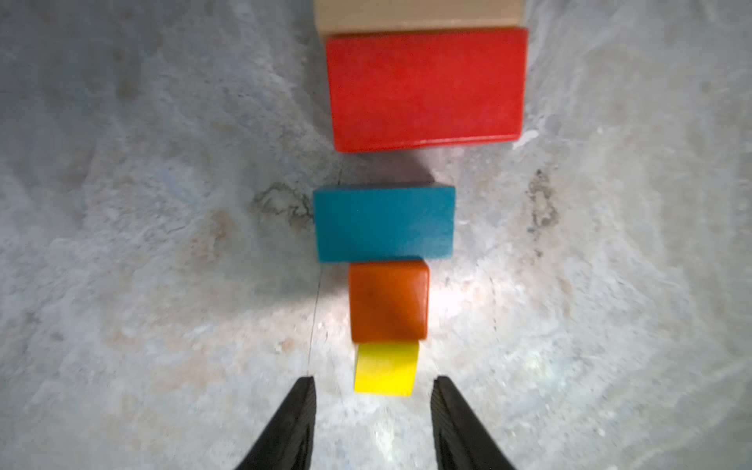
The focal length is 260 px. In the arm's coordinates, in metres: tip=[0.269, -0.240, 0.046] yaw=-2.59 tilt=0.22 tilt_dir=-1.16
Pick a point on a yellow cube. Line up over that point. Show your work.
Yellow cube: pixel (386, 369)
Spot straight below the gripper: (370, 366)
Gap right in the image ≈ 0.006 m
Gap up in the image ≈ -0.001 m
Image right, in the arm's axes = (cos(yaw), sin(yaw)) = (cos(-2.59), sin(-2.59)) = (-0.852, -0.524)
Image up, in the arm's axes = (-sin(yaw), cos(yaw)) = (0.524, -0.852)
Move = gap right × image right + gap up × image up = 0.006 × (-0.852, -0.524) + (-0.001) × (0.524, -0.852) = (-0.006, -0.002) m
New position = tip + move = (0.269, -0.240) + (-0.006, -0.002) = (0.263, -0.242) m
Length of the move = √((-0.006)² + (-0.002)²) = 0.006 m
Already lined up (within 0.02 m)? 0.006 < 0.02, so yes
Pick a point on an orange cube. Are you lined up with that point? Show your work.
Orange cube: pixel (388, 300)
Spot straight below the gripper: (370, 366)
Gap right in the image ≈ 0.006 m
Gap up in the image ≈ 0.028 m
Image right, in the arm's axes = (cos(yaw), sin(yaw)) = (cos(-2.59), sin(-2.59)) = (-0.852, -0.524)
Image up, in the arm's axes = (-sin(yaw), cos(yaw)) = (0.524, -0.852)
Move = gap right × image right + gap up × image up = 0.006 × (-0.852, -0.524) + 0.028 × (0.524, -0.852) = (0.010, -0.027) m
New position = tip + move = (0.269, -0.240) + (0.010, -0.027) = (0.279, -0.267) m
Length of the move = √(0.010² + (-0.027)²) = 0.029 m
Lined up (within 0.02 m)? 0.029 ≥ 0.02, so no
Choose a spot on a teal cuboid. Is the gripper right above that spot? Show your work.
Teal cuboid: pixel (384, 222)
Spot straight below the gripper: (370, 366)
Gap right in the image ≈ 0.005 m
Gap up in the image ≈ 0.054 m
Image right, in the arm's axes = (cos(yaw), sin(yaw)) = (cos(-2.59), sin(-2.59)) = (-0.852, -0.524)
Image up, in the arm's axes = (-sin(yaw), cos(yaw)) = (0.524, -0.852)
Move = gap right × image right + gap up × image up = 0.005 × (-0.852, -0.524) + 0.054 × (0.524, -0.852) = (0.024, -0.049) m
New position = tip + move = (0.269, -0.240) + (0.024, -0.049) = (0.293, -0.289) m
Length of the move = √(0.024² + (-0.049)²) = 0.055 m
Lined up (within 0.02 m)? 0.055 ≥ 0.02, so no
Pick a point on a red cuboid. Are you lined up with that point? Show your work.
Red cuboid: pixel (425, 87)
Spot straight below the gripper: (370, 366)
Gap right in the image ≈ 0.017 m
Gap up in the image ≈ 0.094 m
Image right, in the arm's axes = (cos(yaw), sin(yaw)) = (cos(-2.59), sin(-2.59)) = (-0.852, -0.524)
Image up, in the arm's axes = (-sin(yaw), cos(yaw)) = (0.524, -0.852)
Move = gap right × image right + gap up × image up = 0.017 × (-0.852, -0.524) + 0.094 × (0.524, -0.852) = (0.035, -0.089) m
New position = tip + move = (0.269, -0.240) + (0.035, -0.089) = (0.304, -0.329) m
Length of the move = √(0.035² + (-0.089)²) = 0.096 m
Lined up (within 0.02 m)? 0.096 ≥ 0.02, so no
